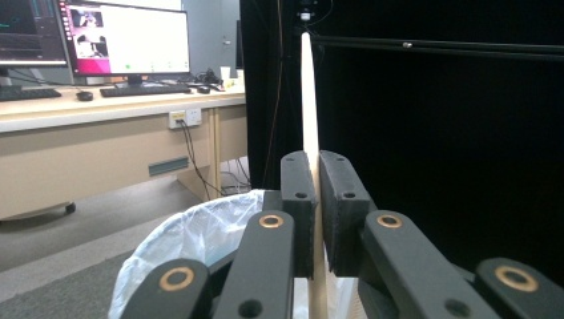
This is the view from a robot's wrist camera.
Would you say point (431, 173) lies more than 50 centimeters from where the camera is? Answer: Yep.
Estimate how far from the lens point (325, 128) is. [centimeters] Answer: 141.7
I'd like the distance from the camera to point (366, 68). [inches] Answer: 46.3
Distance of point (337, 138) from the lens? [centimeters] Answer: 137.8
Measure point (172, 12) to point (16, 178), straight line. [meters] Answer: 1.124
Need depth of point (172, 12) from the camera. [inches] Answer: 64.2
